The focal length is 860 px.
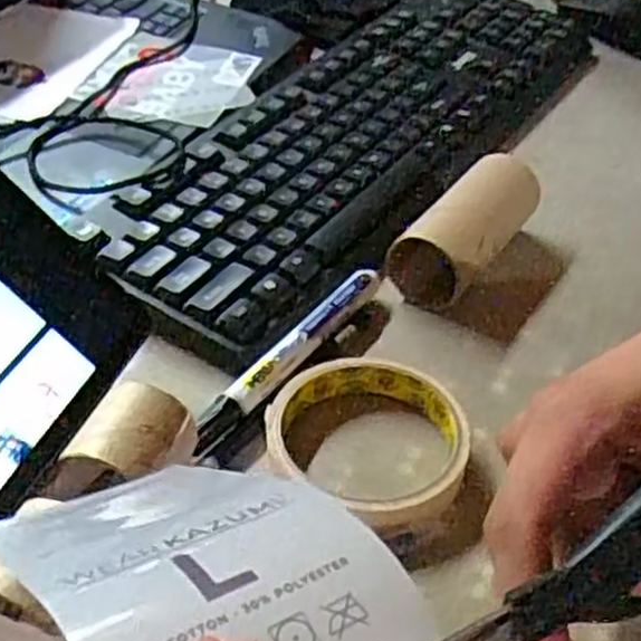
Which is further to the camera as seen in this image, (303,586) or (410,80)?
(410,80)

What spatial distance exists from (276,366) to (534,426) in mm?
161

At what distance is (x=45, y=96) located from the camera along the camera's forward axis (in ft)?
1.85

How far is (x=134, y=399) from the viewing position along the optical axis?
33.5cm

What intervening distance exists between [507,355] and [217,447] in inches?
6.10

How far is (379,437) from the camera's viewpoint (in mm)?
385

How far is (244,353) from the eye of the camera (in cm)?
40.3

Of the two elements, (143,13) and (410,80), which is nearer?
(410,80)

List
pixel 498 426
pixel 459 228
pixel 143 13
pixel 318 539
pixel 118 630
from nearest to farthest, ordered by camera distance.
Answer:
pixel 118 630 → pixel 318 539 → pixel 498 426 → pixel 459 228 → pixel 143 13

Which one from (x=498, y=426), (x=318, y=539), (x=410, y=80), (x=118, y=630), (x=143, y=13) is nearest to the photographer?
(x=118, y=630)

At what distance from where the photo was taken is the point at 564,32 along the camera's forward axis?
670 mm

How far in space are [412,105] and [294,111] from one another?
0.08 meters

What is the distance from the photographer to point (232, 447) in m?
0.37

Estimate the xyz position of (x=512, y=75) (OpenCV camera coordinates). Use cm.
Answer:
(13.5, -17.3, 60.8)

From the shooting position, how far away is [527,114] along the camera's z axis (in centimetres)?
60.1

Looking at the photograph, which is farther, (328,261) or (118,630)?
(328,261)

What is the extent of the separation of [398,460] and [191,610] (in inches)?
7.51

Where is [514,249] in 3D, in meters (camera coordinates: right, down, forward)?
(0.110, -0.040, 0.489)

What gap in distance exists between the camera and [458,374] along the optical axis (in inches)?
16.53

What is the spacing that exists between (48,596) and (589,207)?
42.1 cm

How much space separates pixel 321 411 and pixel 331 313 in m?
0.05

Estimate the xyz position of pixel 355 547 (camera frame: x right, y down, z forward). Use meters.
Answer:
(0.009, 0.058, 0.218)

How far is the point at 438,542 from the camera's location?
34.3cm
